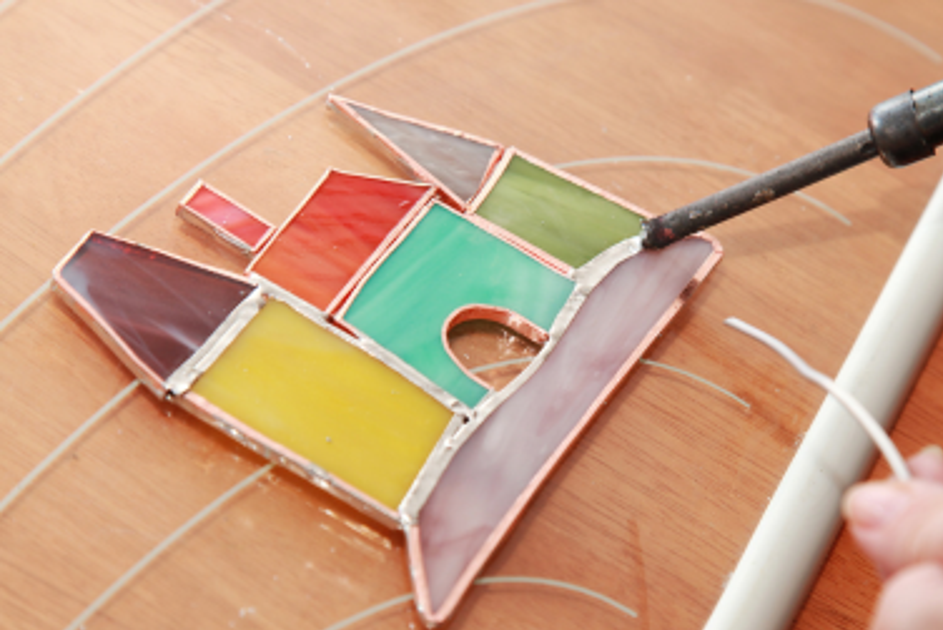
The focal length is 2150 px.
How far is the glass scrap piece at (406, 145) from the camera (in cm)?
44.3
